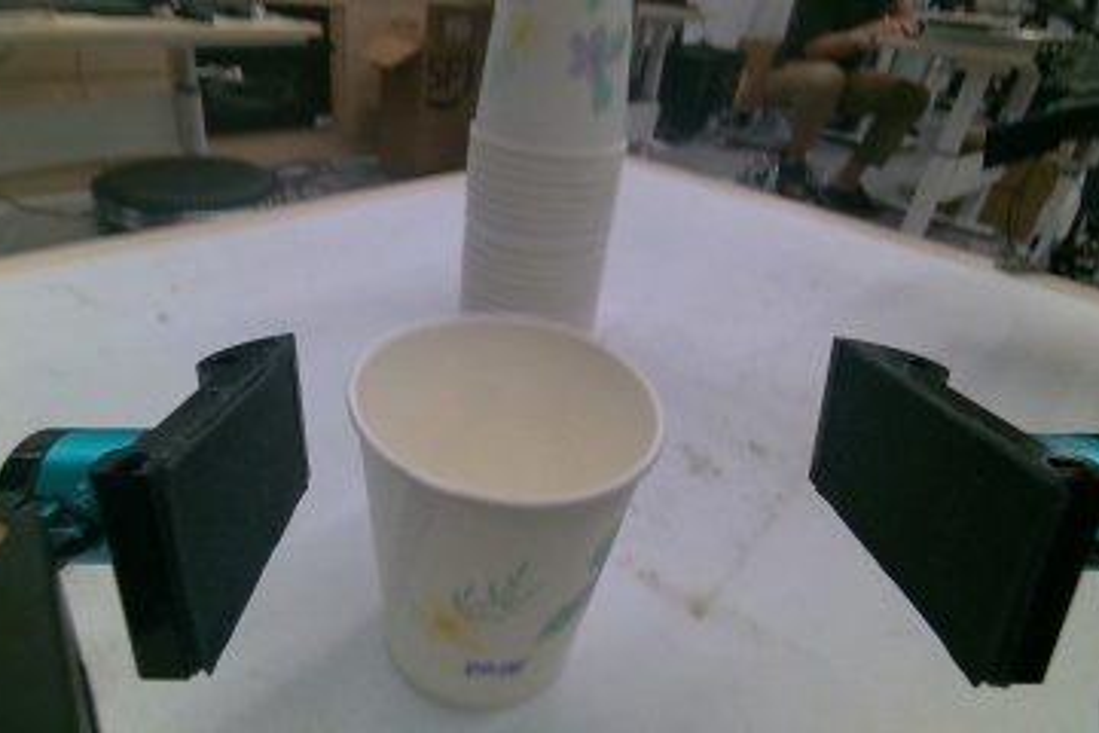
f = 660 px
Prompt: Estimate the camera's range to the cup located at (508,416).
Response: The camera is 17.0 cm from the cup located at (508,416).

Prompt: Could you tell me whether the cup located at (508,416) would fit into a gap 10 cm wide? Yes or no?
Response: yes

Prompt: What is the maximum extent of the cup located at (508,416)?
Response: Around 9.6 cm long.

